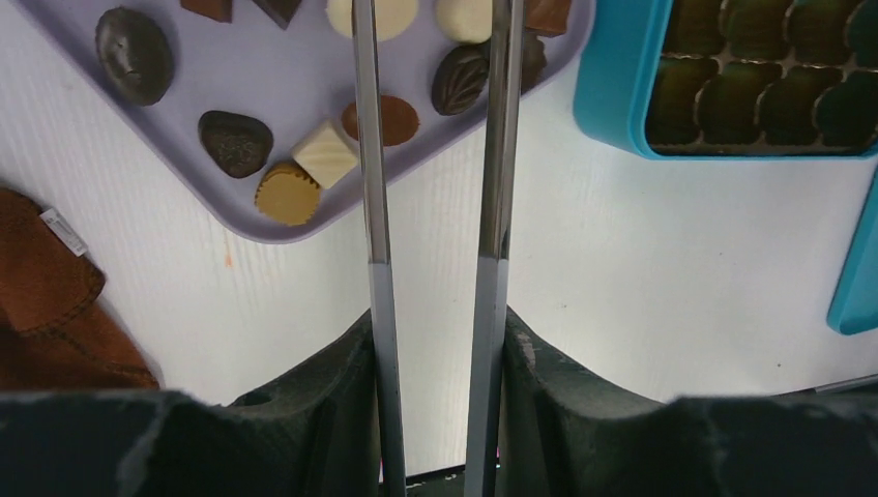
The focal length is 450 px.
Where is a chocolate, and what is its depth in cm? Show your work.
Location: (133, 47)
Opposite edges: (103, 66), (167, 45)
Size in pixels = √((167 − 103)² + (66 − 45)²) = 67 px
Actual size ≈ 2.6 cm
Depth = focal length × actual size ÷ size in pixels = 450 × 2.6 ÷ 67 = 17.5 cm
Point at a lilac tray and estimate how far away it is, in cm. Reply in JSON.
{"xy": [260, 71], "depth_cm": 20.8}
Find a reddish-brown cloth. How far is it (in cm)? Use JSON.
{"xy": [68, 351], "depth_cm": 23.1}
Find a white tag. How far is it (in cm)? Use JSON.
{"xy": [50, 216], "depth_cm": 20.8}
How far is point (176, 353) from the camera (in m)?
0.257
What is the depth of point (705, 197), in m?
0.316
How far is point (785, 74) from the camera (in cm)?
23.7
